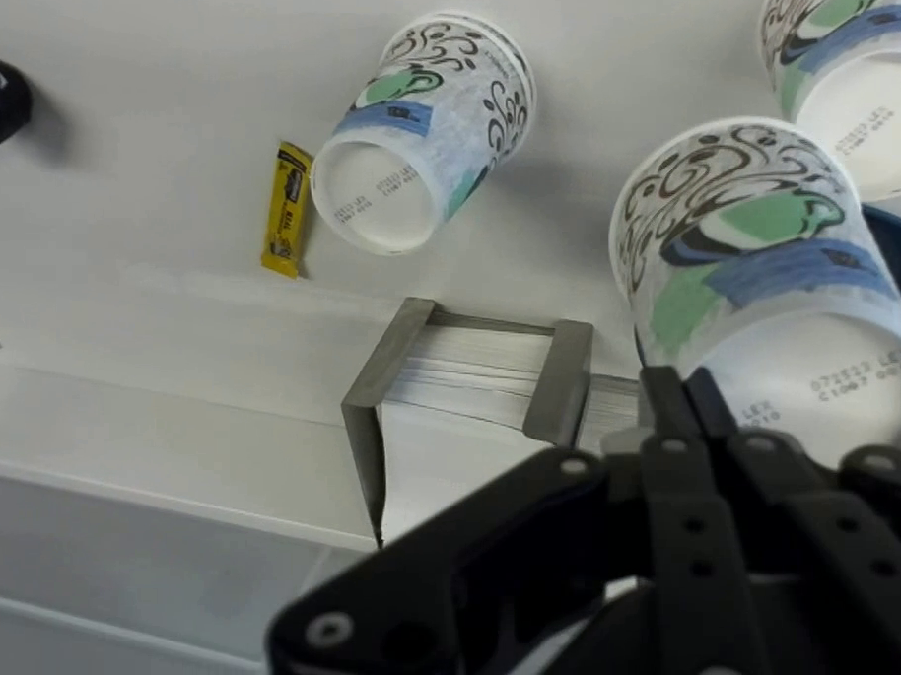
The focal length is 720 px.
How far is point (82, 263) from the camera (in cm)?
58.9
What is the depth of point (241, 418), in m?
0.67
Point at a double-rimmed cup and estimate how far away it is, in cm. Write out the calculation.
Position in the image: (436, 133)
Opposite edges: (358, 94), (485, 176)
Size in the image = √((485 - 358)² + (176 - 94)²) = 151 px
Real size ≈ 6.9 cm
Distance from the camera = focal length × real size / size in the image = 720 × 6.9 / 151 = 32.9 cm
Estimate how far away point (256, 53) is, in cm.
42.8
